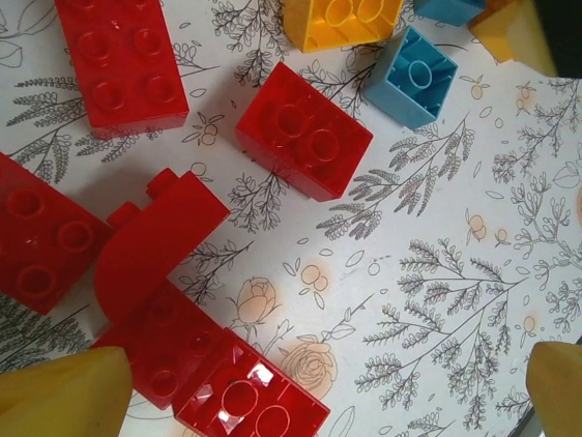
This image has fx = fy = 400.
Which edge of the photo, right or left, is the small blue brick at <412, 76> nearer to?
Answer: right
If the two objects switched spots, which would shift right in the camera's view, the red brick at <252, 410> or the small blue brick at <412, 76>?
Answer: the red brick
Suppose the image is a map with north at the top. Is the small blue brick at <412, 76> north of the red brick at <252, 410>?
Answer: yes
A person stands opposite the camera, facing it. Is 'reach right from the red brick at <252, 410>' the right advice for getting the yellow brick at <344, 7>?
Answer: no
